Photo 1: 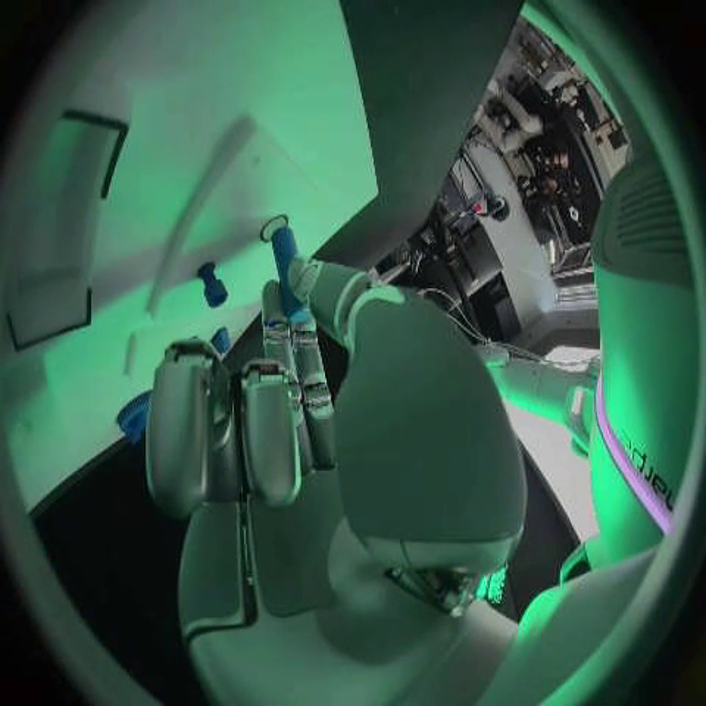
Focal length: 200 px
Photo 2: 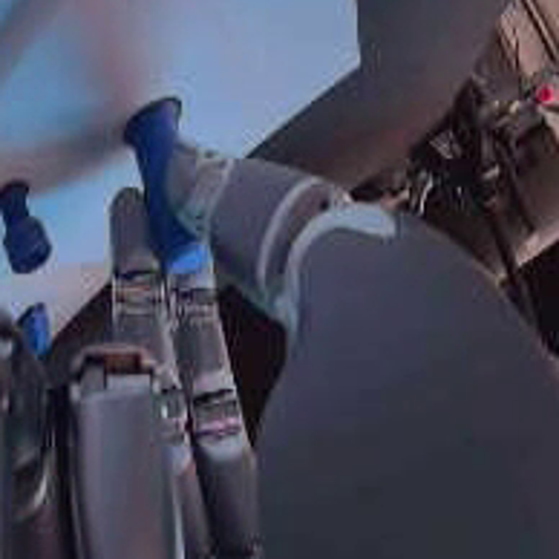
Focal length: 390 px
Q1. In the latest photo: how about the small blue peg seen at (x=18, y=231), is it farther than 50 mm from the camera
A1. Yes.

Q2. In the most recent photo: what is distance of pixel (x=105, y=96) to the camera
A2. Depth: 103 mm.

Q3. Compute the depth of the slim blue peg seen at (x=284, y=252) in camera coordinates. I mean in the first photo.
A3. Approximately 117 mm.

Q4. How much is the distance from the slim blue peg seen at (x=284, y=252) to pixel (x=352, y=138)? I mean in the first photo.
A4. Close to 76 mm.

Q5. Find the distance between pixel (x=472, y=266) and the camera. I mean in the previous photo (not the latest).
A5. About 1180 mm.

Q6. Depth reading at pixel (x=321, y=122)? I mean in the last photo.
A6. 266 mm from the camera.

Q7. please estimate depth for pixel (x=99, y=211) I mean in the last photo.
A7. Around 159 mm.

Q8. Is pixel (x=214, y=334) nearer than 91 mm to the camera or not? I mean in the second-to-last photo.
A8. No.

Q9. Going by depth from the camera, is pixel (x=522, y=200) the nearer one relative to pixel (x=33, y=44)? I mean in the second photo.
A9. No.

